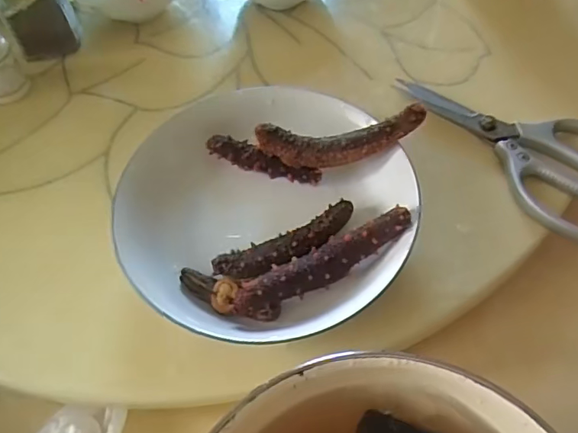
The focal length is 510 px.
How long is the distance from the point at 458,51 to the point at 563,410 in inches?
11.40

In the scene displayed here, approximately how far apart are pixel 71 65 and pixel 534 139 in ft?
1.255

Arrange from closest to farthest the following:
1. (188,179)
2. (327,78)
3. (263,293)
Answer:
(263,293), (188,179), (327,78)

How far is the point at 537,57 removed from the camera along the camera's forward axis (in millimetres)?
423

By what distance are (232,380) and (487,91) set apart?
0.294 meters

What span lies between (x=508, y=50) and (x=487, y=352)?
25.7 cm

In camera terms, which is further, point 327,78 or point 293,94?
point 327,78

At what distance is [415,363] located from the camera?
0.257m

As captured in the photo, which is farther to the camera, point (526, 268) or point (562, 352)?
point (526, 268)

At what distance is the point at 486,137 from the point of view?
0.368 meters

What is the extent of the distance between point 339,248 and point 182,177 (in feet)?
0.386

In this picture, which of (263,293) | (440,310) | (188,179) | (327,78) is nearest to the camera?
(263,293)

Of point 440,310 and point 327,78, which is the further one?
point 327,78

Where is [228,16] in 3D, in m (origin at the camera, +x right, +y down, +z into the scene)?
(-0.054, -0.182, 0.465)

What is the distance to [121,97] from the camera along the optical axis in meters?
0.422

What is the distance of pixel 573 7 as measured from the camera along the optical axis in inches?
18.39

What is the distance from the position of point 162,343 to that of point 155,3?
32.6cm

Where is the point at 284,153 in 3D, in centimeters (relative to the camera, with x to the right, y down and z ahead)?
(-0.3, -4.1, 33.4)

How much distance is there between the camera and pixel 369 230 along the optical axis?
0.981 ft

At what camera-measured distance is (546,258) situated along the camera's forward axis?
36.7cm

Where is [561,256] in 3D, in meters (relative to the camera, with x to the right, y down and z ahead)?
(0.201, 0.030, 0.367)

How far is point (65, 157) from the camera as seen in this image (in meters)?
0.392

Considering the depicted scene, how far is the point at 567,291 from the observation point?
35.4 cm
